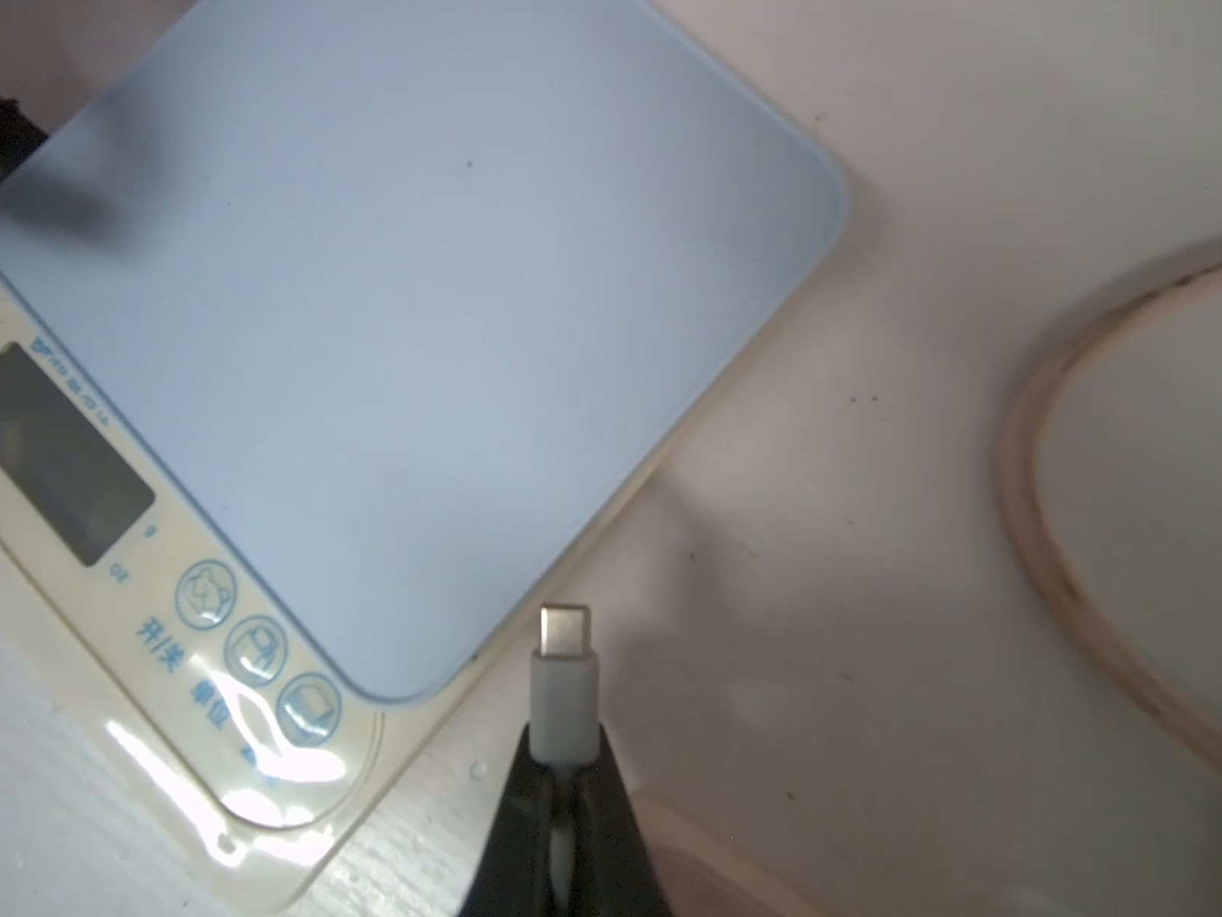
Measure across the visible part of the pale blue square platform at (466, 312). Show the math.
Physical size ≈ 12.9 cm
Edge pixels: (162, 41), (637, 465)
Size in the image = sqrt((637 - 162)^2 + (465 - 41)^2) = 637 px
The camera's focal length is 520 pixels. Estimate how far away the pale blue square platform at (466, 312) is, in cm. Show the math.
Depth = focal length * physical size / size in the image = 520 * 12.9 / 637 = 10.5 cm
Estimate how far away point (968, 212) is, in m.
0.13
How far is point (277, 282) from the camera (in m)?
0.10
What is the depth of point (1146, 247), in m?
0.13
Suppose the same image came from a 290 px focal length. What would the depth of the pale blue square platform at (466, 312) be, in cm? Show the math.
Depth = focal length * physical size / size in the image = 290 * 12.9 / 637 = 5.9 cm
